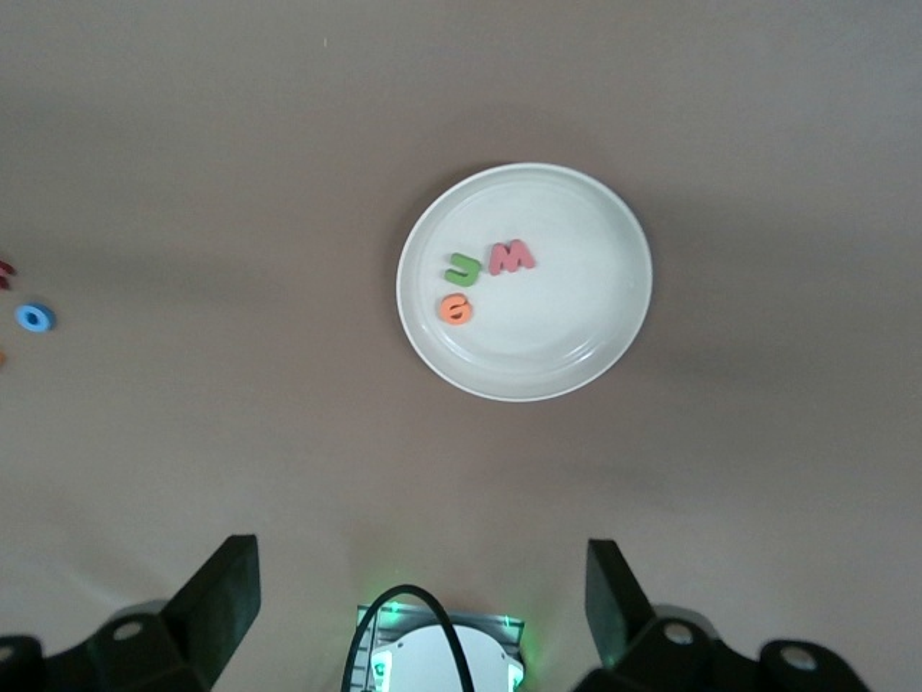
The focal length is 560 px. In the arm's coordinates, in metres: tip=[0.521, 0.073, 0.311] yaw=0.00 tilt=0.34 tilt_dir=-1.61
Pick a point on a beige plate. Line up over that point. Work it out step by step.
Beige plate: at (576, 289)
Where the gripper would land: (451, 253)
Error right in the picture ≈ 0.101 m
Error up in the picture ≈ -0.032 m
Picture right, in the arm's axes = (cos(yaw), sin(yaw)) = (cos(0.00), sin(0.00)) = (1.000, 0.000)
Picture up, in the arm's axes = (-sin(yaw), cos(yaw)) = (0.000, 1.000)
Move = error right × picture right + error up × picture up = 0.101 × (1.000, 0.000) + (-0.032) × (0.000, 1.000) = (0.101, -0.032) m
Goal = tip + move = (0.521, 0.073) + (0.101, -0.032) = (0.622, 0.041) m
Distance to move = √(0.101² + (-0.032)²) = 0.106 m
Lined up to begin with (within 0.02 m)? 0.106 ≥ 0.02, so no
